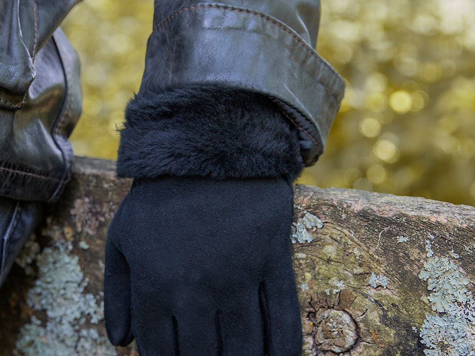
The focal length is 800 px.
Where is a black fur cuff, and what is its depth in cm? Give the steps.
Location: (209, 135)
Edges: (120, 132), (308, 140)
Size in the image = √((308 - 120)² + (140 - 132)²) = 188 px
Physical size ≈ 13.0 cm
Depth = focal length · physical size / size in the image = 800 · 13.0 / 188 = 55.3 cm
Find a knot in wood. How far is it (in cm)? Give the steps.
Location: (335, 331)
Edges: (321, 311), (349, 350)
Size in the image = √((349 - 321)² + (350 - 311)²) = 48 px
Physical size ≈ 3.4 cm
Depth = focal length · physical size / size in the image = 800 · 3.4 / 48 = 56.7 cm
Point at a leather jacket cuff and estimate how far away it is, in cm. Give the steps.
Location: (246, 64)
Edges: (154, 28), (339, 101)
Size in the image = √((339 - 154)² + (101 - 28)²) = 199 px
Physical size ≈ 13.9 cm
Depth = focal length · physical size / size in the image = 800 · 13.9 / 199 = 55.9 cm
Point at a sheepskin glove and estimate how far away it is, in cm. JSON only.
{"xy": [205, 247], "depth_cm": 54.8}
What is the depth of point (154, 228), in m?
0.562
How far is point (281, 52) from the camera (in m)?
0.562
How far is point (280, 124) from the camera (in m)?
0.562
